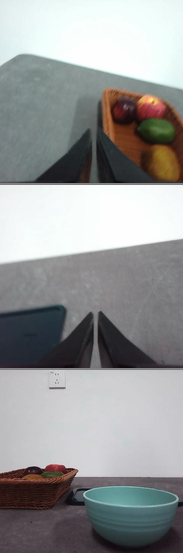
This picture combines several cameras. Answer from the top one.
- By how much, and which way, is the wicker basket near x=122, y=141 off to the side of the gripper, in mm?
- That's 59 mm to the right.
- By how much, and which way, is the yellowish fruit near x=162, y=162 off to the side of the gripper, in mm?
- That's 112 mm to the right.
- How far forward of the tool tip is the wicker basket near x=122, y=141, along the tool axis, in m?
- The wicker basket near x=122, y=141 is 0.210 m ahead.
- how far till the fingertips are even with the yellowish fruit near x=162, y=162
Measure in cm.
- 12.6 cm or so.
